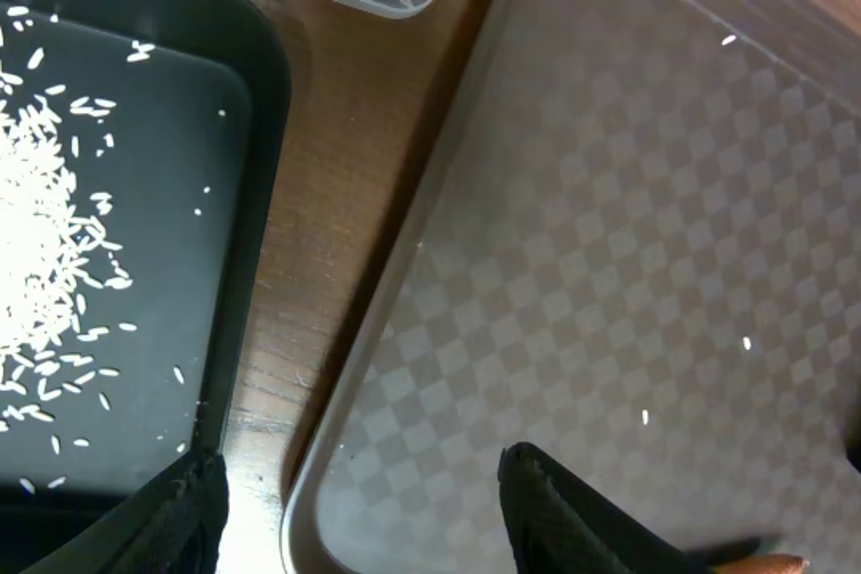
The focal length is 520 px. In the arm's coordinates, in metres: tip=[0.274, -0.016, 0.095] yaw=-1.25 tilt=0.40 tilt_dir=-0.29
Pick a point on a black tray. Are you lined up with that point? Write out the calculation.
Black tray: pixel (187, 149)
Going straight down, the gripper lands at: (290, 342)
Error right in the picture ~ -0.035 m
Error up in the picture ~ 0.070 m
Picture right, in the arm's axes = (cos(yaw), sin(yaw)) = (cos(-1.25), sin(-1.25)) = (0.315, -0.949)
Picture up, in the arm's axes = (-sin(yaw), cos(yaw)) = (0.949, 0.315)
Move = error right * picture right + error up * picture up = -0.035 * (0.315, -0.949) + 0.070 * (0.949, 0.315) = (0.055, 0.055) m
Target = tip + move = (0.274, -0.016) + (0.055, 0.055) = (0.329, 0.039) m
Length of the move = sqrt(0.055**2 + 0.055**2) = 0.078 m
Lined up (within 0.02 m)? 0.078 >= 0.02, so no
